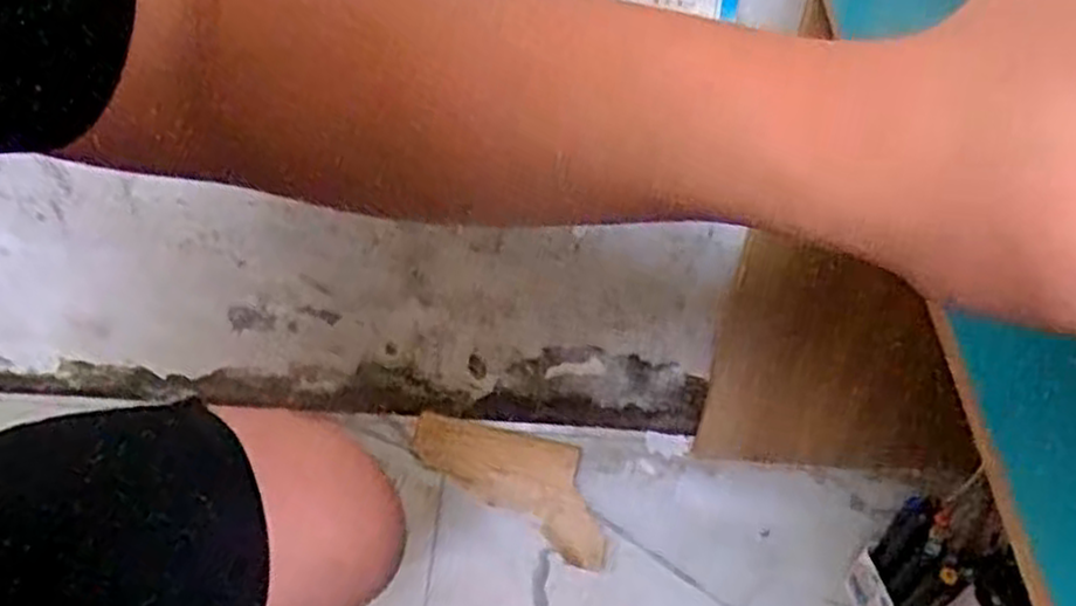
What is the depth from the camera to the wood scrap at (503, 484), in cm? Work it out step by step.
Edge pixels: (416, 418), (608, 548)
Real size across the line of sight ≈ 26.7 cm
Size in pixels = √((608 - 416)² + (548 - 418)²) = 232 px
Focal length ≈ 890 px
Distance from the camera = focal length × real size / size in pixels = 890 × 26.7 / 232 = 102.4 cm
